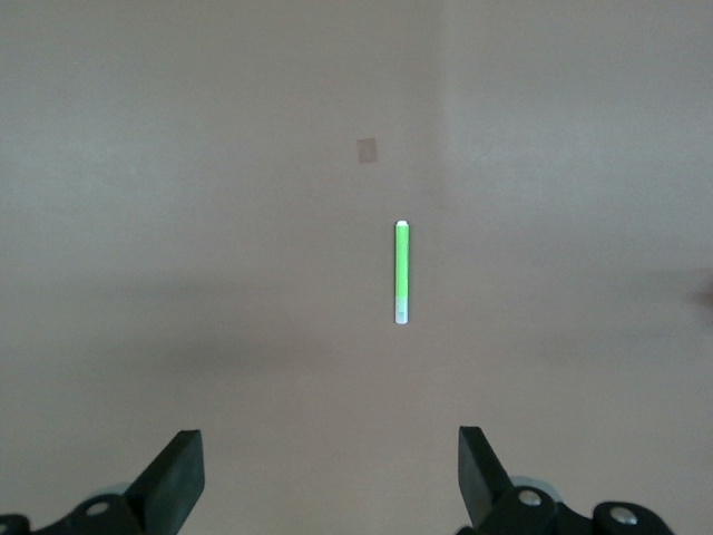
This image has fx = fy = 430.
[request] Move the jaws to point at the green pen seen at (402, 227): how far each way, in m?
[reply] 0.064 metres to the right / 0.084 metres up
